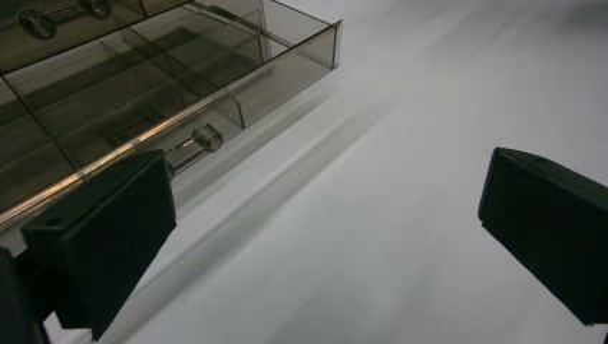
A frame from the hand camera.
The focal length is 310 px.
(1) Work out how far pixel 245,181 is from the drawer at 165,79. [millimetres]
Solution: That's roughly 81 millimetres.
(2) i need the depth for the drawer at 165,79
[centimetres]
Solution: I'd estimate 19.2 centimetres.
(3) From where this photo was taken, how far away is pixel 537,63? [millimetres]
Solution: I'd estimate 249 millimetres.
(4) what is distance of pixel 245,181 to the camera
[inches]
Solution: That's 7.3 inches.
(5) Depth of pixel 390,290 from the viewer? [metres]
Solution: Its depth is about 0.138 metres.
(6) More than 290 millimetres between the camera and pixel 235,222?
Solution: nope
